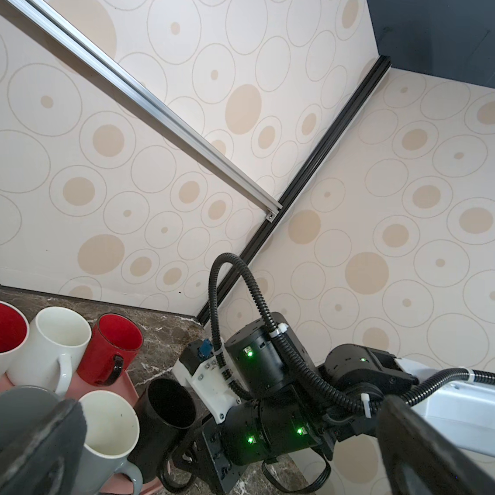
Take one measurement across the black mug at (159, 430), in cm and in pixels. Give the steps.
True span: about 6.0 cm
Endpoints: (137, 415), (176, 442)
Apparent span = sqrt((176 - 137)^2 + (442 - 415)^2) = 47 px
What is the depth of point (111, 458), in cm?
31.0
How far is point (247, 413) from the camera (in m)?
0.321
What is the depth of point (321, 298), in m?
0.813
